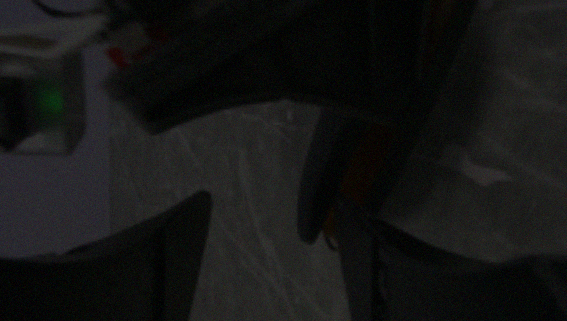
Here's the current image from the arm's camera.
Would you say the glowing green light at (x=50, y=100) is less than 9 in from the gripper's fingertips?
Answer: yes
